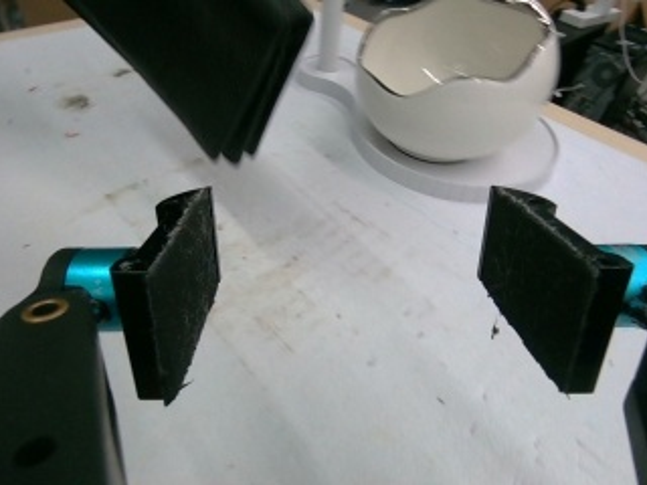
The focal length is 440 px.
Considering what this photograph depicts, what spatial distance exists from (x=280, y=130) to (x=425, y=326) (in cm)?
21.3

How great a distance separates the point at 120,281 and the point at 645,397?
8.9 centimetres

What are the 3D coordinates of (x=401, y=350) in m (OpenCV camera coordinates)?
(0.040, 0.056, 0.227)

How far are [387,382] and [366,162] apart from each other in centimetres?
18.4

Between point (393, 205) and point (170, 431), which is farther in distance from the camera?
point (393, 205)

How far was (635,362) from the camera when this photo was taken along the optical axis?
0.230m

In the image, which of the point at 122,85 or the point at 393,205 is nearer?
the point at 393,205

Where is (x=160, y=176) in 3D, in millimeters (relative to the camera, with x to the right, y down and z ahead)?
(-118, -48, 317)

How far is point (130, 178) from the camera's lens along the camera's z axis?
313 millimetres

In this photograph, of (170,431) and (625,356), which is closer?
(170,431)

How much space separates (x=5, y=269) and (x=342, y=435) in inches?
8.31

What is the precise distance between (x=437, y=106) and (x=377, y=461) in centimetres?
19.9

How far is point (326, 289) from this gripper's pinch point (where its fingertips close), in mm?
141

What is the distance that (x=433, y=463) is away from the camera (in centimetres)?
18.9

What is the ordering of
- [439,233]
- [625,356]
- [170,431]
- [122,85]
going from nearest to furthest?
[170,431], [625,356], [439,233], [122,85]

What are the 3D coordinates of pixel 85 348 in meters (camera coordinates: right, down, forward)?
(-0.034, 0.015, 0.061)

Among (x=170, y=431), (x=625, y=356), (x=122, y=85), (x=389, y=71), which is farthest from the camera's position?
(x=122, y=85)

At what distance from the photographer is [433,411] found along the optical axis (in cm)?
20.6

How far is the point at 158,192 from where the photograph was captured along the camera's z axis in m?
0.303

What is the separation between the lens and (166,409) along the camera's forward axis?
0.650 ft

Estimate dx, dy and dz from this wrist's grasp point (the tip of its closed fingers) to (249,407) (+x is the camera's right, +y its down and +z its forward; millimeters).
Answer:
(-41, 69, 89)

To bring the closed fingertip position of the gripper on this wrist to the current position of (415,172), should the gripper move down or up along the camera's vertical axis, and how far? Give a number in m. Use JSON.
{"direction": "up", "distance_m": 0.057}

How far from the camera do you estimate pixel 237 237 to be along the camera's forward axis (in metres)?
0.277

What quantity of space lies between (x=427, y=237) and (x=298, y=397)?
0.450ft

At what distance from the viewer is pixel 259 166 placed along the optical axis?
33.2 centimetres

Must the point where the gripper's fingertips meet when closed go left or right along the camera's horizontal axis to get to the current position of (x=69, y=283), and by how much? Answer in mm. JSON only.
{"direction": "left", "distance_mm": 54}

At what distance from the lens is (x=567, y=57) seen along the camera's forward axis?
1.426 m
